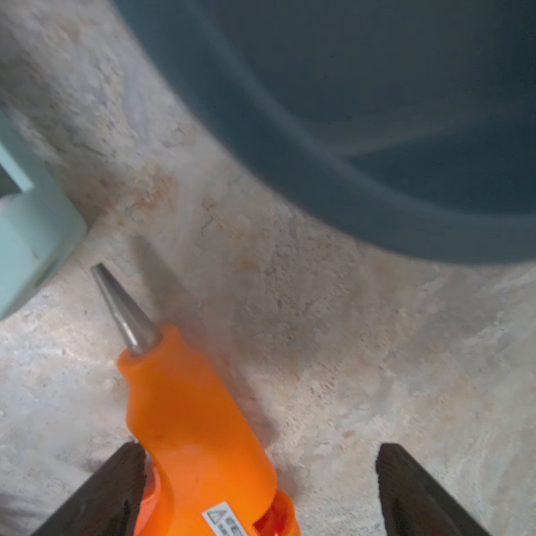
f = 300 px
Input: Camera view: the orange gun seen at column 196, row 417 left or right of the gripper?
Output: Left.
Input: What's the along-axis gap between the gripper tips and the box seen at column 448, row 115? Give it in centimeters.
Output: 4.1 centimeters.
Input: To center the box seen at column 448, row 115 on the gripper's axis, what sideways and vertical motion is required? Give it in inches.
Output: 2.2 inches right, then 3.5 inches up.
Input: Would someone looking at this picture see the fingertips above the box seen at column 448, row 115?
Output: No.
